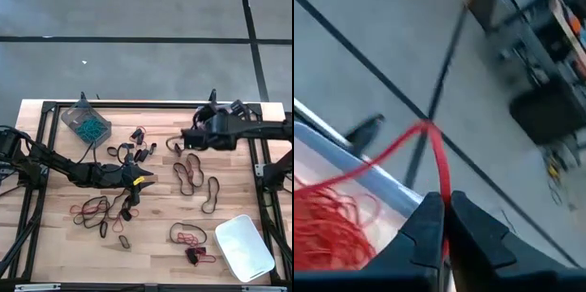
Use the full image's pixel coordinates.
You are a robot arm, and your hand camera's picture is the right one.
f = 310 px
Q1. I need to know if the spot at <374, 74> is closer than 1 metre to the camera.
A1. no

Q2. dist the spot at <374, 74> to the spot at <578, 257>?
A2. 2.77 metres

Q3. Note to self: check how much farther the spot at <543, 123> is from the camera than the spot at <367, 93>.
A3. 1.55 metres

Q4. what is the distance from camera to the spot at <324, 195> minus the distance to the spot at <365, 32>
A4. -1.60 metres

